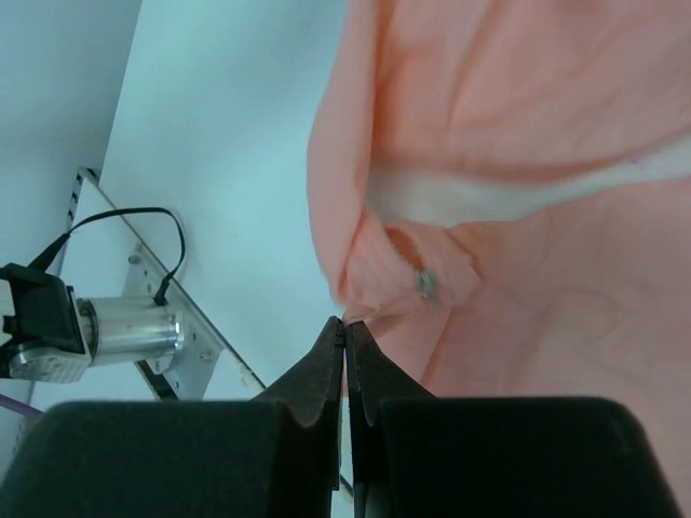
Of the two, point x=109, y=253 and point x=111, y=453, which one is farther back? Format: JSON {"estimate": "point x=109, y=253"}
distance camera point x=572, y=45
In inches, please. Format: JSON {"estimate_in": 8.5}
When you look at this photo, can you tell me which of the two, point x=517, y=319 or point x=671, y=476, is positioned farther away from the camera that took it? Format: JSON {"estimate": "point x=517, y=319"}
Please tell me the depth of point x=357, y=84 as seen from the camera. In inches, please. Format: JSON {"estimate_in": 10.5}
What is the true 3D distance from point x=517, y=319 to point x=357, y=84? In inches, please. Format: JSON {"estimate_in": 6.7}
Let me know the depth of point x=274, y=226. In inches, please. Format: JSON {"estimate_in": 13.8}
